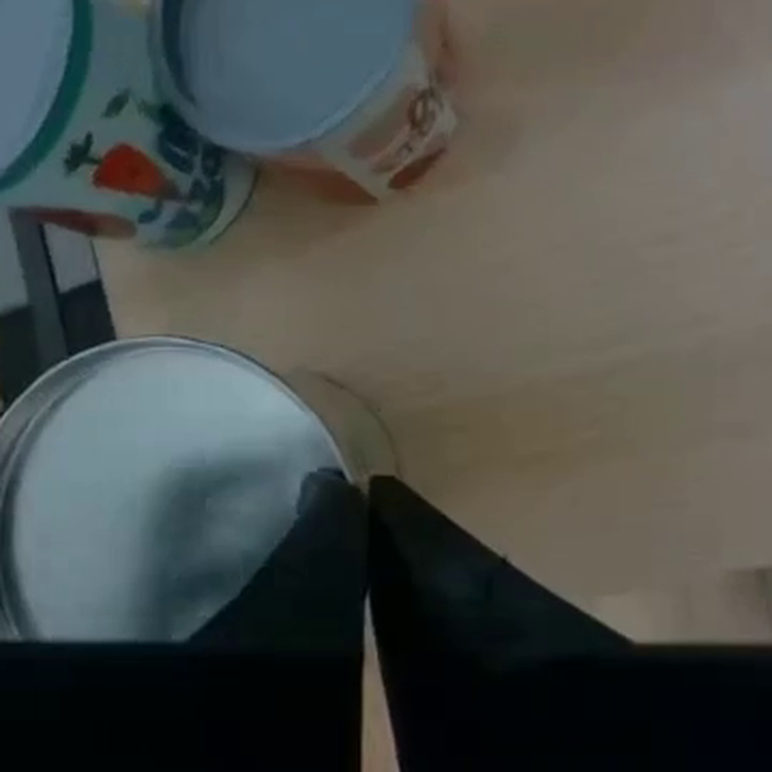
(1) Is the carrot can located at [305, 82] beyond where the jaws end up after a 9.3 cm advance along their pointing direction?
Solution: Nope.
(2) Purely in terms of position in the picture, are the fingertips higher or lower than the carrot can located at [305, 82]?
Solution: In the picture, the fingertips appear lower than the carrot can located at [305, 82].
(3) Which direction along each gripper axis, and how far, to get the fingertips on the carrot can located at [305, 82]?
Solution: You'd move 0.5 in to the left, 2.7 in up and 2.8 in forward.
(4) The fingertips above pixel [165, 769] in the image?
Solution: Yep.
